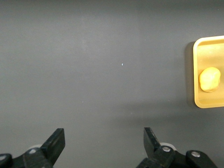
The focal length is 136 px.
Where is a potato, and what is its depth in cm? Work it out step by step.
Position in the image: (209, 79)
Edges: (209, 67), (209, 92)
Size in the image = 92 - 67 = 25 px
Actual size ≈ 9.2 cm
Distance = focal length * actual size / size in the image = 136 * 9.2 / 25 = 50.0 cm
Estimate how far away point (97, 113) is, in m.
0.552
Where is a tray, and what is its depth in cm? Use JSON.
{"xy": [210, 101], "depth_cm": 52.9}
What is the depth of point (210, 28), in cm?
50.8
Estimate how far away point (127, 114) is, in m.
0.551
